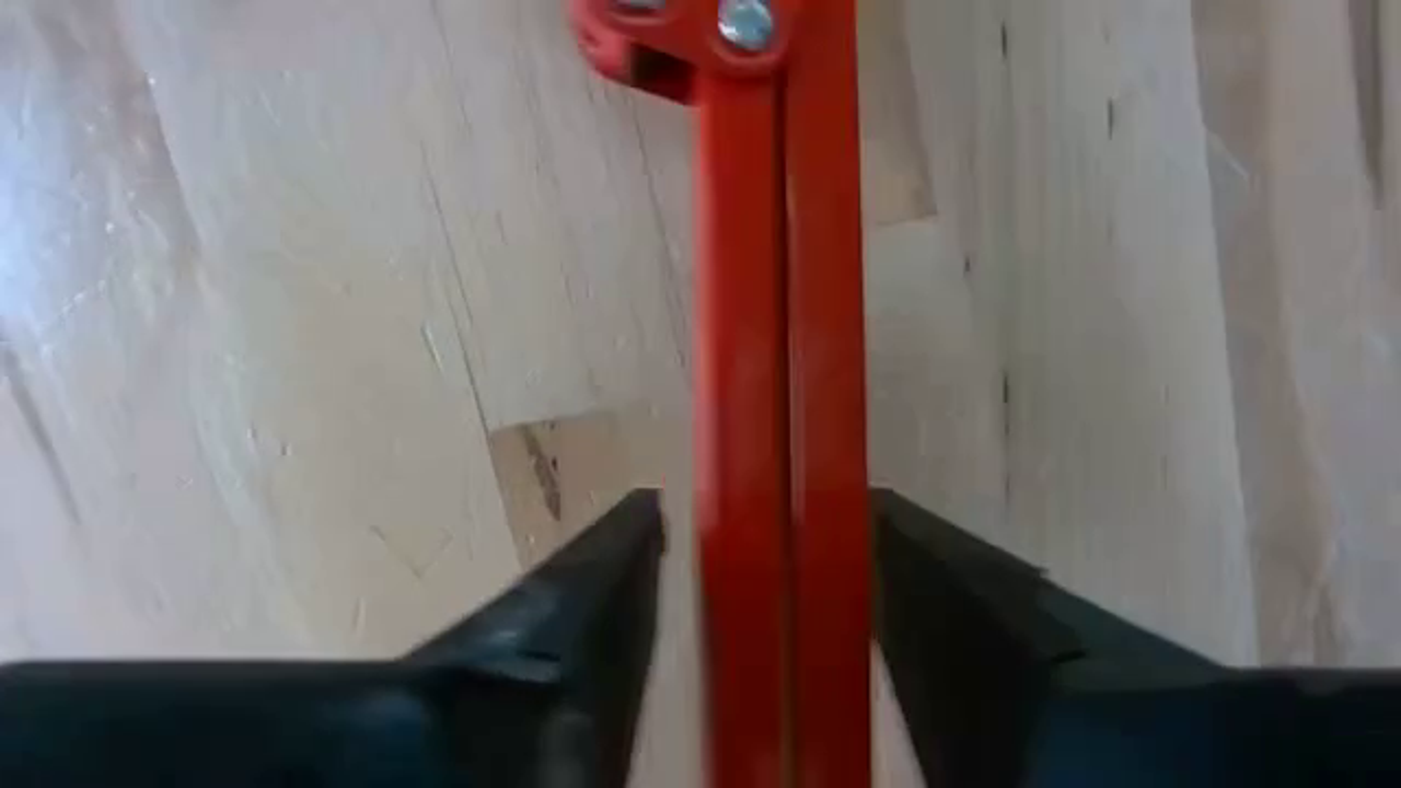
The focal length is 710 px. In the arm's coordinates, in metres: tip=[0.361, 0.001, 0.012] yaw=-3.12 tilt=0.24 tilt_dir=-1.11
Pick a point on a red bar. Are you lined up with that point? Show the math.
Red bar: pixel (780, 395)
Spot straight below the gripper: (770, 525)
Error right in the image ≈ 0.001 m
Error up in the image ≈ 0.023 m
Image right, in the arm's axes = (cos(yaw), sin(yaw)) = (cos(-3.12), sin(-3.12)) = (-1.000, -0.022)
Image up, in the arm's axes = (-sin(yaw), cos(yaw)) = (0.022, -1.000)
Move = error right × image right + error up × image up = 0.001 × (-1.000, -0.022) + 0.023 × (0.022, -1.000) = (0.000, -0.023) m
New position = tip + move = (0.361, 0.001) + (0.000, -0.023) = (0.361, -0.022) m
Distance to move = √(0.000² + (-0.023)²) = 0.023 m
Lined up (within 0.02 m)? 0.023 ≥ 0.02, so no
